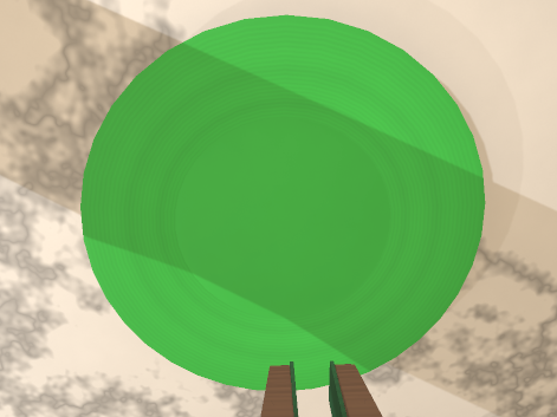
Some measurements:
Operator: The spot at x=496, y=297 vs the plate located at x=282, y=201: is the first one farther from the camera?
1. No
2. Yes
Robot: 2
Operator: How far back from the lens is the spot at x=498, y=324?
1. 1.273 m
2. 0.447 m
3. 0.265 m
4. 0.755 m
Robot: 3
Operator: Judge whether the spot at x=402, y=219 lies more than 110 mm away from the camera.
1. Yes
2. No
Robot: 1
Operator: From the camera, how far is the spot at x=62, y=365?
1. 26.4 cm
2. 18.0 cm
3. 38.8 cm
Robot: 1
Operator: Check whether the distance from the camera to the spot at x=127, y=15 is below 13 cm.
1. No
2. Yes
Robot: 1
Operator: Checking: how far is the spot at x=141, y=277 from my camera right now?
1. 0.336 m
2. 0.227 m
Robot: 2
